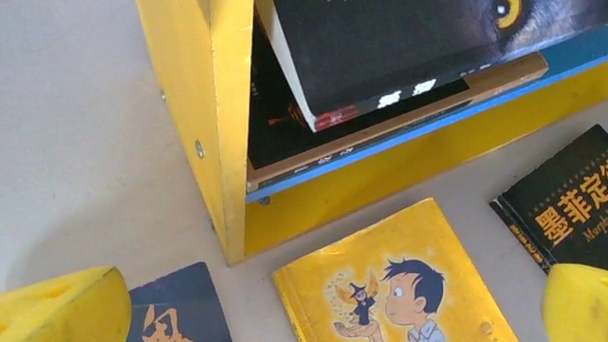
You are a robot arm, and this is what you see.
Which way should the wrist camera pan, right or left, to push the yellow book out of the image soonest? Return JSON. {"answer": "left"}
Which side edge of the image, left or right, would the cover at (588, 207) reach first if pushed sideways along the shortest route out? Return JSON. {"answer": "right"}
Scanning this image left to right, as in English, would you reach the yellow book after or before the centre? Return JSON. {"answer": "after"}
